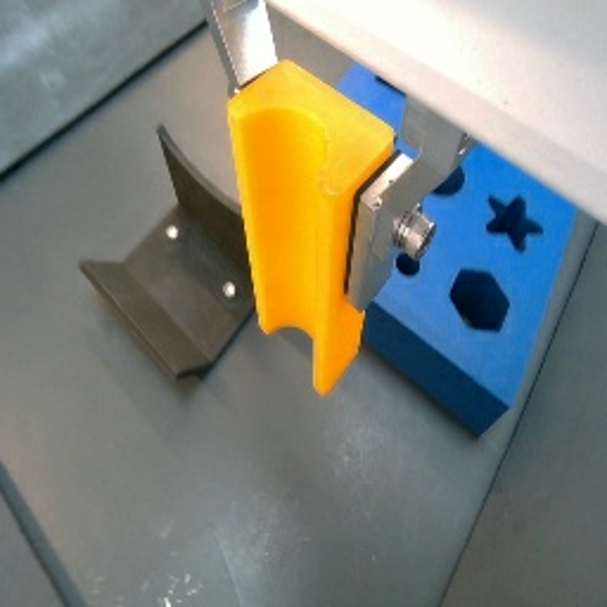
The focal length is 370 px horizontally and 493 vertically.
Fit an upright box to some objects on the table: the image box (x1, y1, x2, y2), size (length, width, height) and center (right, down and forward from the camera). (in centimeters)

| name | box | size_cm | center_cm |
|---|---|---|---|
| black plastic bracket | [81, 126, 254, 379] | [11.8, 10.3, 5.6] | [-10.4, -2.1, 30.5] |

